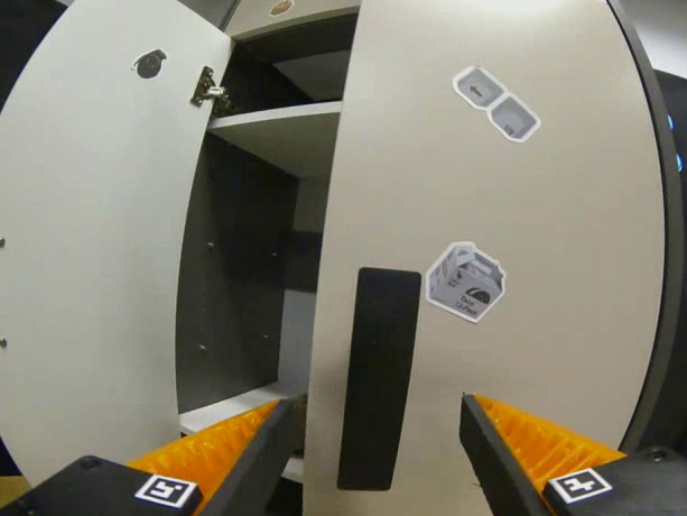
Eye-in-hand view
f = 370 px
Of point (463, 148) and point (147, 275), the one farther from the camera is point (147, 275).
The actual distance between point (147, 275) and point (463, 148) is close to 358 millimeters.
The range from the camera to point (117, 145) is 309 millimeters.
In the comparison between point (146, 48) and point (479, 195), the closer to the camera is point (479, 195).
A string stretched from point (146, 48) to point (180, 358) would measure 444 millimeters.
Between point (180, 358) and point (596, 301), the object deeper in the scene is point (180, 358).
